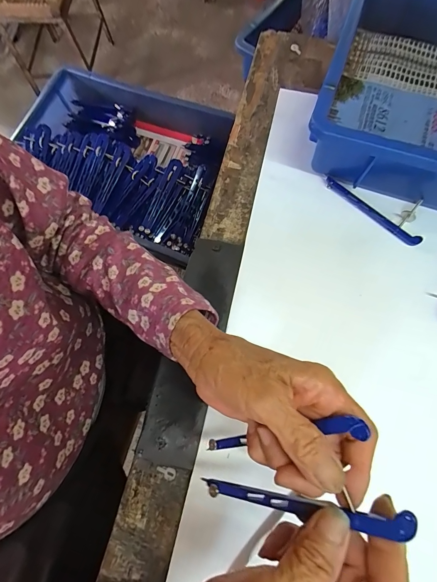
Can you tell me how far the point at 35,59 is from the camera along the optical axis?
151.9 centimetres

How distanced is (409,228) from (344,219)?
0.070m

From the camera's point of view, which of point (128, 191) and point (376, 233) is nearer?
point (376, 233)

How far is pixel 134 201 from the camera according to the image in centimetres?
48.5

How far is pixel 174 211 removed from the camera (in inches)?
18.78

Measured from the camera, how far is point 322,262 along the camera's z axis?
1.241 feet

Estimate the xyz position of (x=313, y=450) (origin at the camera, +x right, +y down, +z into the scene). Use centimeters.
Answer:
(4.9, 8.2, 15.9)

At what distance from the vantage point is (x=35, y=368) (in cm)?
24.1

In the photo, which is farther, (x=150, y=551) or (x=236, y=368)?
(x=150, y=551)

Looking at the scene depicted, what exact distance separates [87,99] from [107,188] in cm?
27.2

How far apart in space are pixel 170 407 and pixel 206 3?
2690mm

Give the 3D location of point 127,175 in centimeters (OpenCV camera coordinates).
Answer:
(-14.2, -18.1, 48.4)

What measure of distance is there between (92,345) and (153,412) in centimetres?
9.7

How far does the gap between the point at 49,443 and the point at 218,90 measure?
1620 mm

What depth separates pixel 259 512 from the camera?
0.838 feet

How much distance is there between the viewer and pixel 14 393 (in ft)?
0.779

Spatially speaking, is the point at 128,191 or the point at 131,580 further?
the point at 128,191

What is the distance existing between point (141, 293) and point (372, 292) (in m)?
0.267

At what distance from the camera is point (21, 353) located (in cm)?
21.5

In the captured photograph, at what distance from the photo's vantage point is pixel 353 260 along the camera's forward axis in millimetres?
358

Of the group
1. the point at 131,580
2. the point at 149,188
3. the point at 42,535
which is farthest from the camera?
the point at 149,188

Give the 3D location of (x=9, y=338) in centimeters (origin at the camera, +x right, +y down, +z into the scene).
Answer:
(-13.4, 3.0, 19.8)

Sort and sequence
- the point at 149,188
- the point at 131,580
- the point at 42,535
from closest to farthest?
the point at 131,580 → the point at 42,535 → the point at 149,188
